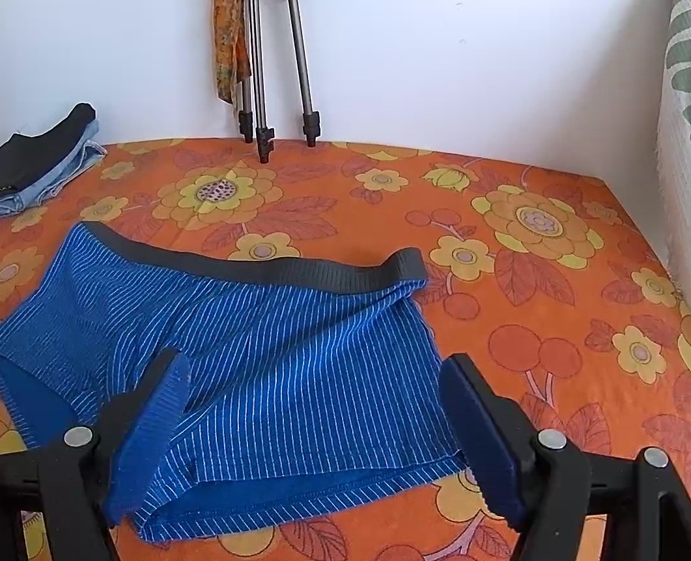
Compared with the point at (445, 186), is the point at (72, 413) closer to the camera?
A: No B: Yes
B: Yes
Compared with the point at (540, 166), is the point at (256, 201) closer to the camera?
A: No B: Yes
B: Yes
Compared with the point at (51, 107), is the point at (233, 410) closer to the camera?
A: No B: Yes
B: Yes
